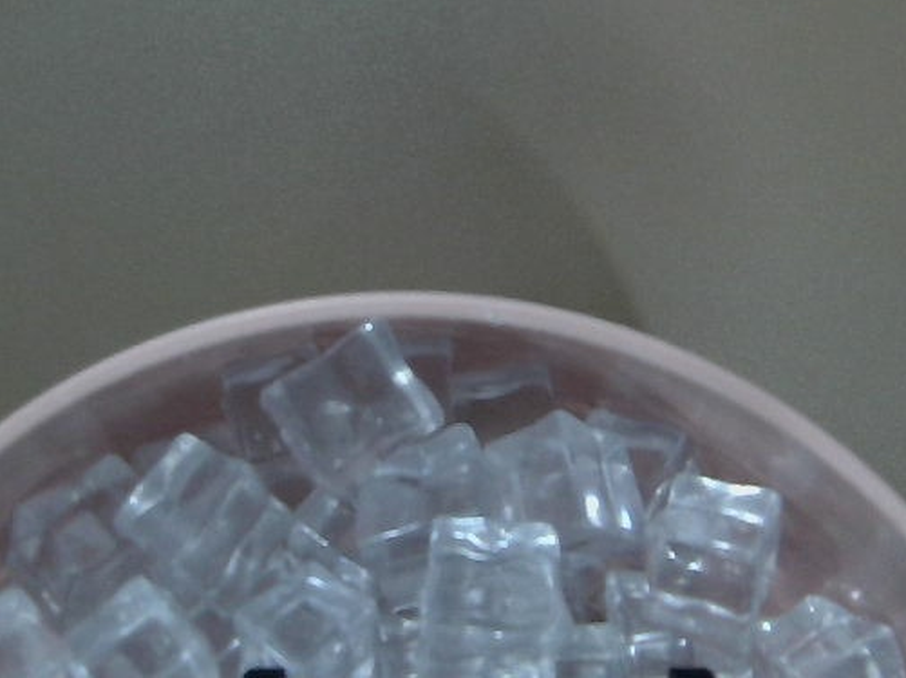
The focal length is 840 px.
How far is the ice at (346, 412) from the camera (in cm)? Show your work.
Actual span ≈ 2.7 cm
Edge pixels: (289, 450), (410, 371)
Span in the image = sqrt((410 - 289)^2 + (450 - 371)^2) = 145 px
Distance = focal length * actual span / span in the image = 840 * 2.7 / 145 = 15.6 cm
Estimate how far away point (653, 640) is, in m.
0.16
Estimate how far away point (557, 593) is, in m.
0.15
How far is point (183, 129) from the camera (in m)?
0.22
